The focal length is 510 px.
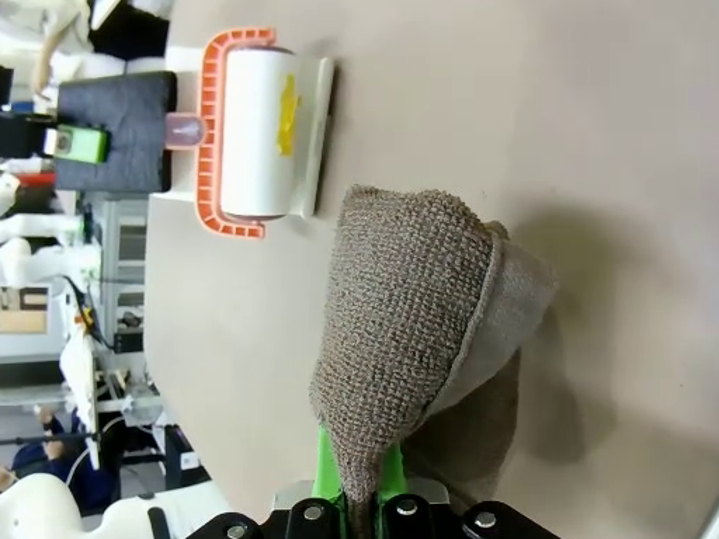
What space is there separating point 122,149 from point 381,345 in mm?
279

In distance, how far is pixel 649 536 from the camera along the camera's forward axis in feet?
0.516

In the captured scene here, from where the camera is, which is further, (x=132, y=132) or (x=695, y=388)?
(x=132, y=132)

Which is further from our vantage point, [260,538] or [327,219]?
[327,219]

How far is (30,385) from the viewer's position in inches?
160.44

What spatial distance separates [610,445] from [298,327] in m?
0.238

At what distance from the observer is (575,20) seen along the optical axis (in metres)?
0.185

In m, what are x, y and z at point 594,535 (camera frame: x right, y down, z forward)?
(0.099, 0.109, 0.178)

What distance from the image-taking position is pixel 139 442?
2419 mm

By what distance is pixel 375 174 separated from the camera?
0.294 metres

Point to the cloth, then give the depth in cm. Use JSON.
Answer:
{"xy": [410, 305], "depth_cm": 11.8}

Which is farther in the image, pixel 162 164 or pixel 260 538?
pixel 162 164

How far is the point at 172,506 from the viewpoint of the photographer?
0.641 metres

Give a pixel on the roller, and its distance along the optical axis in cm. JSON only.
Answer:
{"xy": [254, 128], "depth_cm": 30.2}

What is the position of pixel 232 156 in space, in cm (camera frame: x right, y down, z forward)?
(-7.9, -7.1, 30.9)

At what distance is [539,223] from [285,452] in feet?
0.914

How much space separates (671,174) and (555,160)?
0.171 feet

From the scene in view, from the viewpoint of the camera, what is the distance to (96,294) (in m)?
1.874

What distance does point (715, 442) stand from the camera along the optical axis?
14.2 cm
